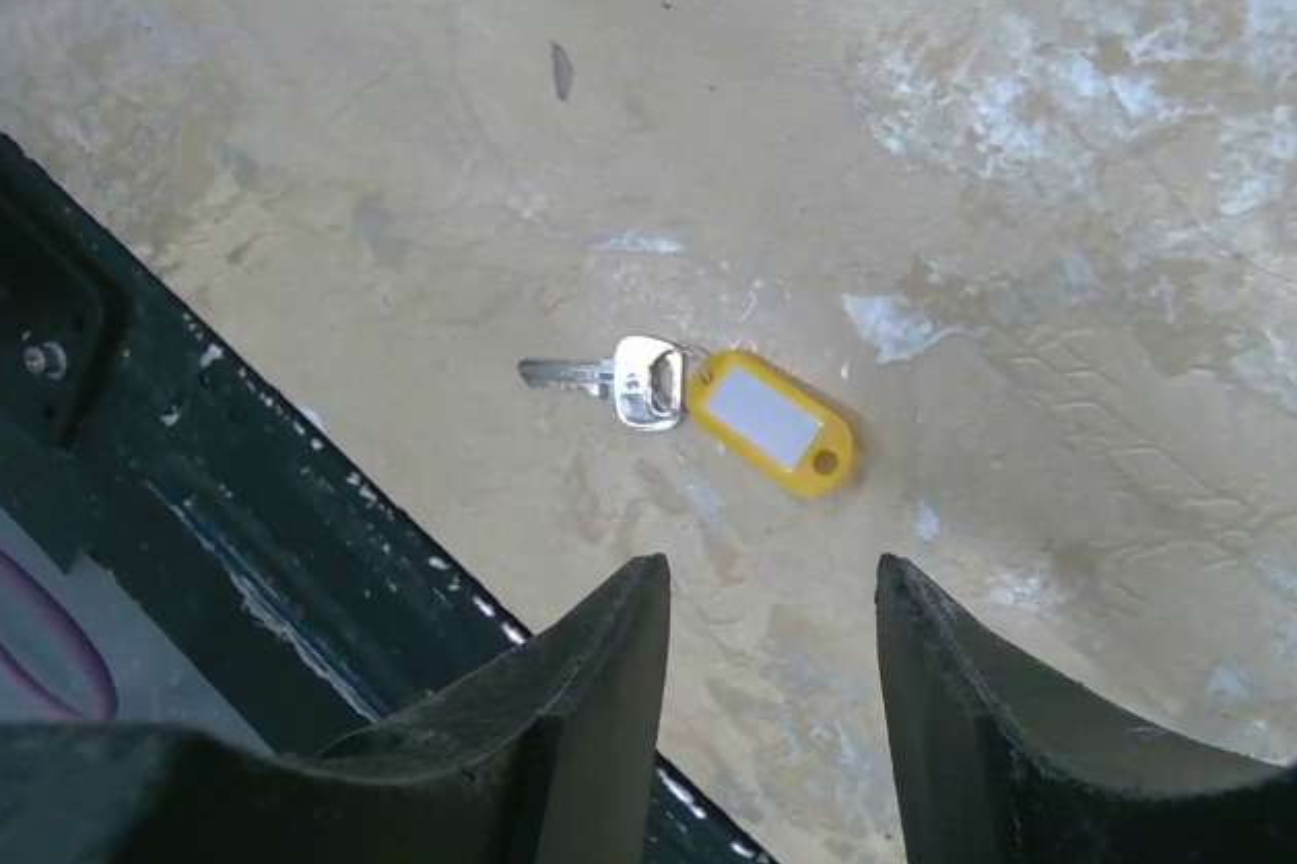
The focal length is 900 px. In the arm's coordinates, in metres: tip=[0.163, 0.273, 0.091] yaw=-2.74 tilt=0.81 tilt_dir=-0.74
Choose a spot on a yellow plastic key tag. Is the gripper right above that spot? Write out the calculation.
Yellow plastic key tag: at (749, 405)
Going straight down, the gripper lands at: (896, 544)
Error right in the image ~ -0.036 m
Error up in the image ~ 0.035 m
Image right, in the arm's axes = (cos(yaw), sin(yaw)) = (cos(-2.74), sin(-2.74)) = (-0.920, -0.391)
Image up, in the arm's axes = (-sin(yaw), cos(yaw)) = (0.391, -0.920)
Move = error right * image right + error up * image up = -0.036 * (-0.920, -0.391) + 0.035 * (0.391, -0.920) = (0.047, -0.018) m
Goal = tip + move = (0.163, 0.273) + (0.047, -0.018) = (0.210, 0.255) m
Length of the move = sqrt(0.047**2 + (-0.018)**2) = 0.050 m
Lined up (within 0.02 m)? 0.050 >= 0.02, so no
